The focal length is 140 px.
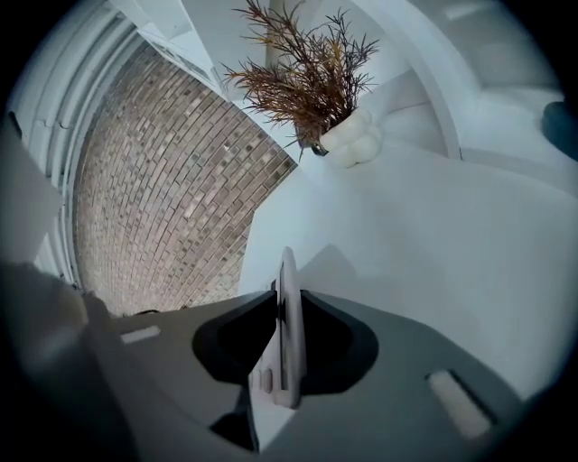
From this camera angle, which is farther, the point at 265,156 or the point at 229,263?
the point at 229,263

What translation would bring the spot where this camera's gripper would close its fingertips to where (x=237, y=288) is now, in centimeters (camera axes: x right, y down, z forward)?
(-46.5, 49.7, 102.2)

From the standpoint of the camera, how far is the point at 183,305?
3.677 ft

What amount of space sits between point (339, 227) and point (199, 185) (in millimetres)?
917

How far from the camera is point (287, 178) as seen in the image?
0.694m

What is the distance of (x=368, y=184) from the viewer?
16.7 cm

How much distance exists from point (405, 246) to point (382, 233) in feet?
0.088

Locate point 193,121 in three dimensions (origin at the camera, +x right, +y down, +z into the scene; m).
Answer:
(-0.583, -0.646, 0.608)

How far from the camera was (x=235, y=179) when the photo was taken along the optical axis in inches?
31.37

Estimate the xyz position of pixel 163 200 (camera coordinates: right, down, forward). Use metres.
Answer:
(-0.878, -0.184, 0.743)

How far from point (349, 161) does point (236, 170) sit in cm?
74.0

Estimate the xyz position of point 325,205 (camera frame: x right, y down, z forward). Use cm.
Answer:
(6.0, -3.7, 22.4)

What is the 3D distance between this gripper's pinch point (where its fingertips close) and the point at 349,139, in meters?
0.235

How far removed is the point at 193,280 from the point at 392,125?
1497mm

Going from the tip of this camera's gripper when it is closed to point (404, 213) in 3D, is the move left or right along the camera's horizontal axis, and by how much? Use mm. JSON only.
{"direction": "right", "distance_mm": 111}

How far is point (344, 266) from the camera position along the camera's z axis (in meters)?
0.123

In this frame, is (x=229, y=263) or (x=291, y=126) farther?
(x=229, y=263)

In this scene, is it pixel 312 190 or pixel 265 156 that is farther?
pixel 265 156

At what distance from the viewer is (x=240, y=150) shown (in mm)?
737

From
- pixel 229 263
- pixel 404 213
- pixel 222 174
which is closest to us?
pixel 404 213

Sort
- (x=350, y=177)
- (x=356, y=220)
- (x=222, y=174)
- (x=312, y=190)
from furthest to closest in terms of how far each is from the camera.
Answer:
1. (x=222, y=174)
2. (x=312, y=190)
3. (x=350, y=177)
4. (x=356, y=220)

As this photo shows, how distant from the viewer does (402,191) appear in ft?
0.382

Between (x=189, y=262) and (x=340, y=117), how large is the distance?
49.98 inches

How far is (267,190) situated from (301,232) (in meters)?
0.692

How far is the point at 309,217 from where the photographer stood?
0.796 ft

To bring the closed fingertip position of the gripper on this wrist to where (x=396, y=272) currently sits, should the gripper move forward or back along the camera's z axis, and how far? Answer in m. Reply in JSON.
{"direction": "back", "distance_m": 0.024}

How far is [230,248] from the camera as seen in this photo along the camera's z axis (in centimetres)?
97.0
